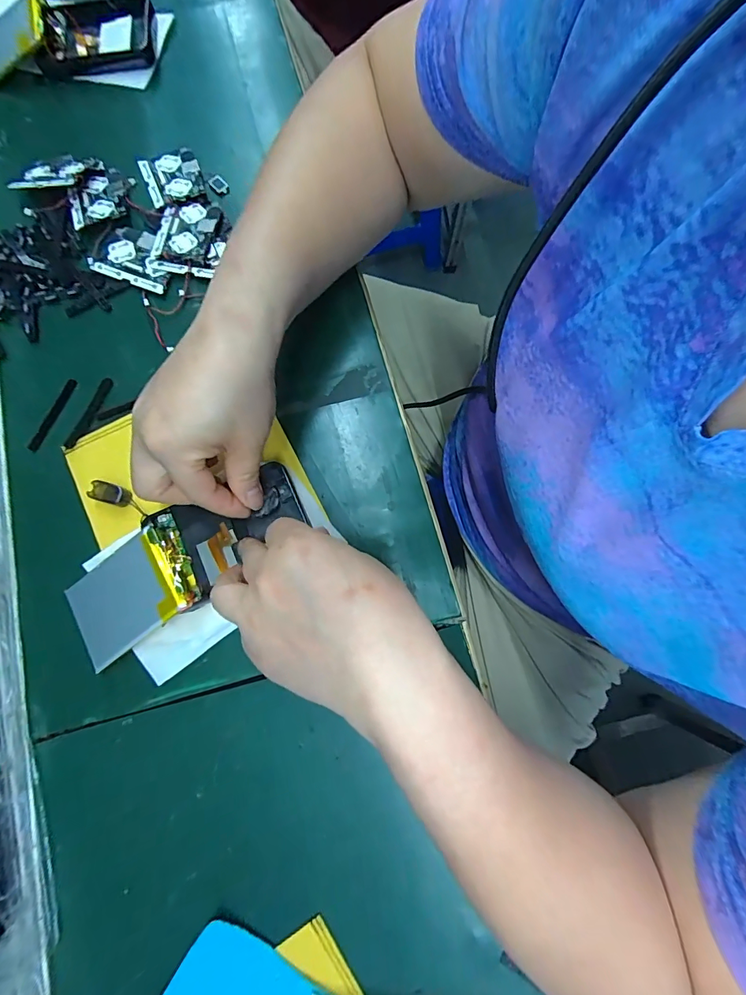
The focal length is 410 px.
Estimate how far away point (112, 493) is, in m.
0.289
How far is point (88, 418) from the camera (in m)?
0.309
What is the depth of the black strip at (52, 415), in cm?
31.5
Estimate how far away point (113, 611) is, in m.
0.270
